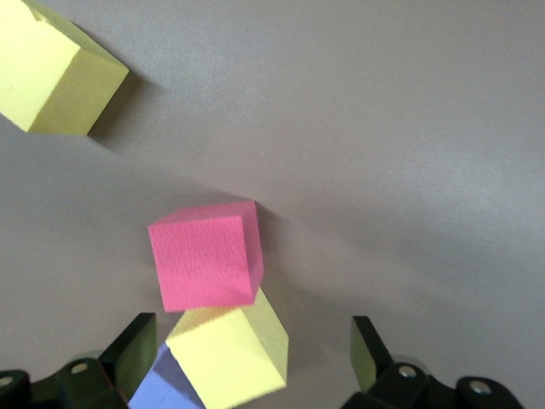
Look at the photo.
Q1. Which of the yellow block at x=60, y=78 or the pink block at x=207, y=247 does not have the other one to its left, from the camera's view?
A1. The yellow block

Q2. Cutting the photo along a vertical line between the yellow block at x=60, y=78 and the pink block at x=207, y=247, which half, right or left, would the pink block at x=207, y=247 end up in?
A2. Right

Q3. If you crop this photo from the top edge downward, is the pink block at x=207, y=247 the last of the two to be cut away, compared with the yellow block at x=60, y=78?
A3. Yes

